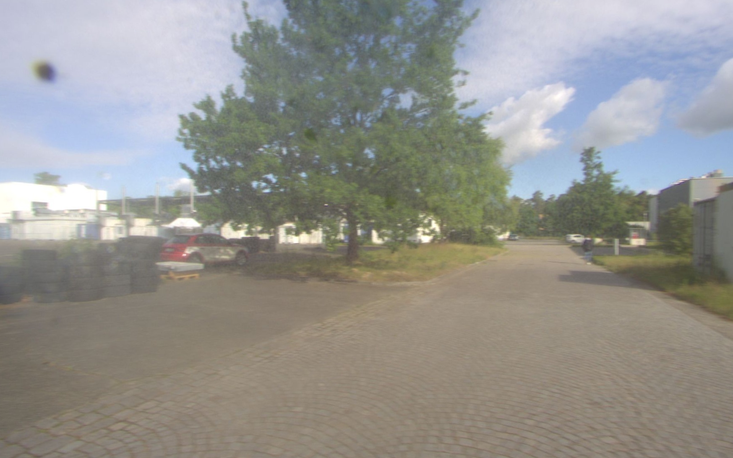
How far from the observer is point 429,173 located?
12926 mm

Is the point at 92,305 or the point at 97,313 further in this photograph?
the point at 92,305

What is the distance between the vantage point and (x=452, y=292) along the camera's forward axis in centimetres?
1139

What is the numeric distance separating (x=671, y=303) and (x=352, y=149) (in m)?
8.62

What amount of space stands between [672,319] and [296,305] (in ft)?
23.4

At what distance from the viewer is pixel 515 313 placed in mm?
8327

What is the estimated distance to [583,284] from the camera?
13106 mm

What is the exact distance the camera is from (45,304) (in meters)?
8.29

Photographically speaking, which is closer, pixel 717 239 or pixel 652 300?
pixel 652 300

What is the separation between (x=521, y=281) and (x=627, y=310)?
18.2 ft

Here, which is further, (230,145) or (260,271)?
(260,271)

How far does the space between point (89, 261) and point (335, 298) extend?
5.55m

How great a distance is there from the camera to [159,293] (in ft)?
33.0

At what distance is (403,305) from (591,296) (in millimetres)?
4980

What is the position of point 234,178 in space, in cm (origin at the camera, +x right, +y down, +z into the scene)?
(-396, -145, 1232)

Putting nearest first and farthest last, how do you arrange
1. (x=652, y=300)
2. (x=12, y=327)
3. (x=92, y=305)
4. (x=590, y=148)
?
(x=12, y=327)
(x=92, y=305)
(x=652, y=300)
(x=590, y=148)

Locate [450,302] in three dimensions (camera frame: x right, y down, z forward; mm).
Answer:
(1940, 1641, 9562)

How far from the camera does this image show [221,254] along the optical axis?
17510mm

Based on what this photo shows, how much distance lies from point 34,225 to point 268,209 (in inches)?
3330

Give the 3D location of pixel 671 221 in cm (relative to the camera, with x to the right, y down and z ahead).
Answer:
(1818, -40, 2504)

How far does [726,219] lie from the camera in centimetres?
1160

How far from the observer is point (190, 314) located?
7530 millimetres

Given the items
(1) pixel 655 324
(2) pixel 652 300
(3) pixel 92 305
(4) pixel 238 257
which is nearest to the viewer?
(1) pixel 655 324
